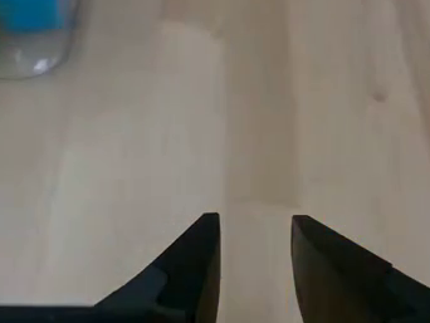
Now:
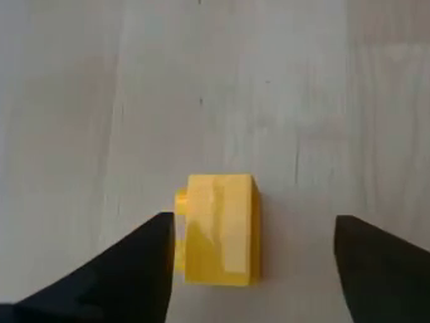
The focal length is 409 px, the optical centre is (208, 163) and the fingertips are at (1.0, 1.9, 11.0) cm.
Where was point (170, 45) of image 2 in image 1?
[98, 189]
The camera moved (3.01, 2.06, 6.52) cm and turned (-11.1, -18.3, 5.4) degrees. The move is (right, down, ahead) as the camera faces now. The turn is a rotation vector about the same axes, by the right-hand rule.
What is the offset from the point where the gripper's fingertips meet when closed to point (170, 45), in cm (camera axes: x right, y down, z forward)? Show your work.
Match in image 1: (98, 189)
Lens distortion: small
Corrected for the turn = (98, 189) rotated by (11.1, 18.3, -5.4) degrees = (230, 113)
Disparity in y = 113 − 45 = 68 px
Pixels from centre = 113 − 163 = -50 px
Depth = (focal length × move down − pixels from centre × move ahead) ÷ disparity = (409 × 2.06 − (-50) × 6.52) ÷ 68 = (842.54 − (-326)) ÷ 68 = 1168.54 ÷ 68 = 17.2 cm
Right of the camera = (x − centre x) × depth ÷ focal length = (170 − 208) × 17.2 ÷ 409 = -1.6 cm
Down from the camera = (y − centre y) × depth ÷ focal length = (45 − 163) × 17.2 ÷ 409 = -5.0 cm
From the fingertips = (right, down, depth) − fingertips = (-1.6, -5.0, 17.2) − (1.0, 1.9, 11.0) = (-2.6, -6.9, 6.2) cm
If I closed now, would that point be between the fingertips? no
